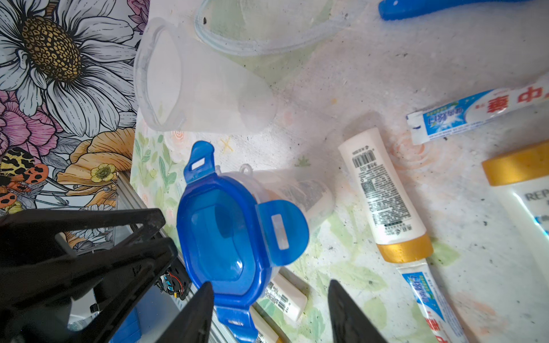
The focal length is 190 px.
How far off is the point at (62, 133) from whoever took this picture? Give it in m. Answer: 0.450
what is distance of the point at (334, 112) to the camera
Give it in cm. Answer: 21.8
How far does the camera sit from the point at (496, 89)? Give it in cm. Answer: 14.0
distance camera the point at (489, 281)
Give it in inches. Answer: 6.5
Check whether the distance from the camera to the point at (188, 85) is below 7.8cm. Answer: no
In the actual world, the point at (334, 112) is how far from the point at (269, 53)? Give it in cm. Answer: 12.0
